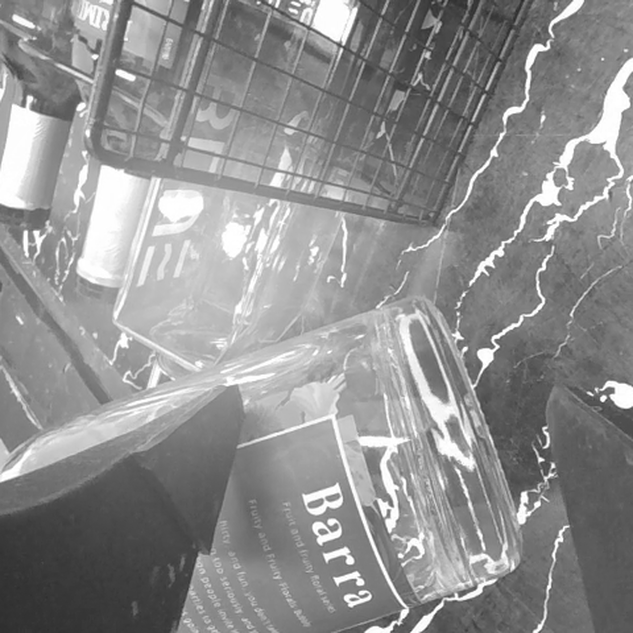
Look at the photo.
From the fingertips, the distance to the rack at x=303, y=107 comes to 4.0 inches.
